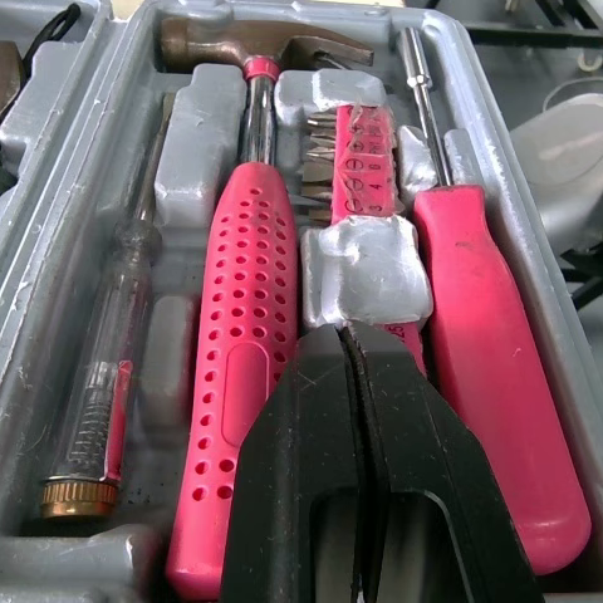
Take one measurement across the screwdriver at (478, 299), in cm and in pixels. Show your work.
Actual size ≈ 2.1 cm
Opposite edges: (431, 315), (517, 288)
Size in the image = √((517 − 431)² + (315 − 288)²) = 90 px
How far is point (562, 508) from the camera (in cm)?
8.6
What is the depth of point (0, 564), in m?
0.074
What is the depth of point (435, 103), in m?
0.171
